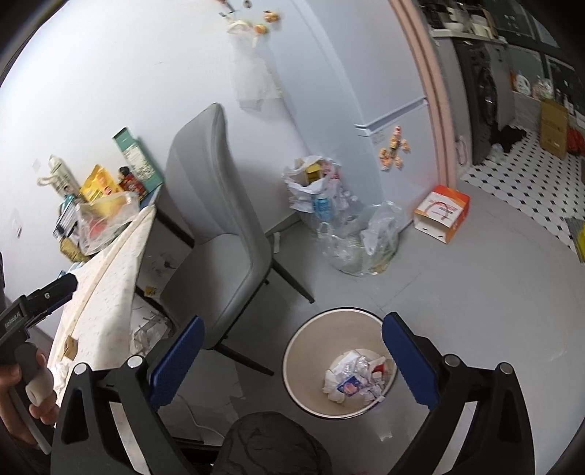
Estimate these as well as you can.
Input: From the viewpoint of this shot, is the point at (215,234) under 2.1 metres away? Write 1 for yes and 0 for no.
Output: 1
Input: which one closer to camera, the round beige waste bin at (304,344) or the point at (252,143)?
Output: The round beige waste bin at (304,344)
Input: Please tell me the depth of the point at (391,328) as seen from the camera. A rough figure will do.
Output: 0.10 metres
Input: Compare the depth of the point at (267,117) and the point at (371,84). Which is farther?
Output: The point at (267,117)
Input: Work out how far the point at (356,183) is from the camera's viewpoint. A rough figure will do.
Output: 0.99 metres
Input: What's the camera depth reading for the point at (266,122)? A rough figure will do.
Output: 1.03 metres
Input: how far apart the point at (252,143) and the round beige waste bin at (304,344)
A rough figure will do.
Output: 0.99 metres
